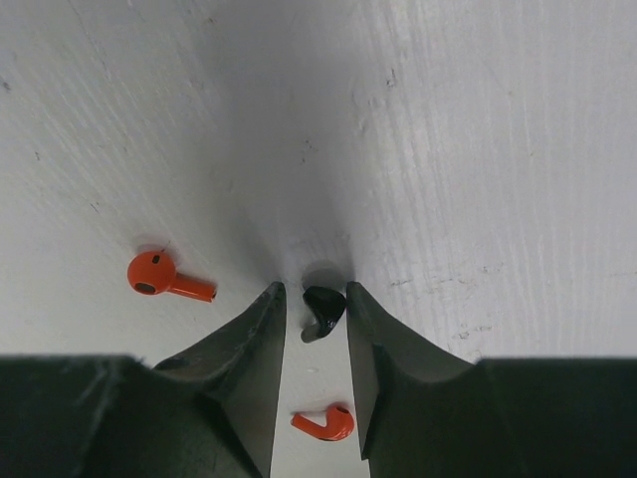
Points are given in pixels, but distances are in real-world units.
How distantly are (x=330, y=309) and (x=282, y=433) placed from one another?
11.2 cm

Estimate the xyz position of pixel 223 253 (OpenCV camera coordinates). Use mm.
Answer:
(-35, 4, 140)

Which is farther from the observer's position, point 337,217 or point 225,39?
point 337,217

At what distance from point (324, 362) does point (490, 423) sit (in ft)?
0.50

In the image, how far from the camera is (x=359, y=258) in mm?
144

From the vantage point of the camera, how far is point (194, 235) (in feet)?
0.44

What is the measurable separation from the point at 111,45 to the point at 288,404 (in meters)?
0.17

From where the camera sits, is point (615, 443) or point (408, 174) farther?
point (408, 174)

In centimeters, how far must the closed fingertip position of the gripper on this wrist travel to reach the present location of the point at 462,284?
5.9

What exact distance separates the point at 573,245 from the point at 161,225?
0.494 ft

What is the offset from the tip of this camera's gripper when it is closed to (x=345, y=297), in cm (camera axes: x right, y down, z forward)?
(1.2, 0.5, 0.6)

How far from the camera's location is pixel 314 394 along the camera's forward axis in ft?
0.65

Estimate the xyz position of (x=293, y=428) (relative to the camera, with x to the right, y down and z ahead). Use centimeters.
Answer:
(-1.5, 10.5, 21.7)

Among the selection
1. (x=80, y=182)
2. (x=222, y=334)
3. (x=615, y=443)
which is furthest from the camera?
(x=80, y=182)

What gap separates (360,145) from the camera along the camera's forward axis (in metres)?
0.12

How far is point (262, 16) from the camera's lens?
0.10 meters

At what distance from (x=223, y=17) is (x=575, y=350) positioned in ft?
0.67

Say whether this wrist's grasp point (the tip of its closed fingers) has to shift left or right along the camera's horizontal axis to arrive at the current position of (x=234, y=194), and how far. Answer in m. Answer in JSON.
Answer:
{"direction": "left", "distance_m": 0.026}

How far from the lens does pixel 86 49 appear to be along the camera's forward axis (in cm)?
9.8

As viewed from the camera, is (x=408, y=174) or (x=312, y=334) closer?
(x=408, y=174)

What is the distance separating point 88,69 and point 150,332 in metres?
0.10

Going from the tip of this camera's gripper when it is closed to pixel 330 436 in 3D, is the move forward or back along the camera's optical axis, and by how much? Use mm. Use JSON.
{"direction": "forward", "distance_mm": 48}

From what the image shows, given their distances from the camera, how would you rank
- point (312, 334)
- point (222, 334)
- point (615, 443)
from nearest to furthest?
1. point (615, 443)
2. point (222, 334)
3. point (312, 334)

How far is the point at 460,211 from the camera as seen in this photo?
134 millimetres

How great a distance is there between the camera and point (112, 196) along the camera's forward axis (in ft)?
0.41

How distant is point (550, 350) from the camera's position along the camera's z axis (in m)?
0.18

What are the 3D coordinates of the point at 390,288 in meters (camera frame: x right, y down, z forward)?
(0.028, 0.019, 0.154)
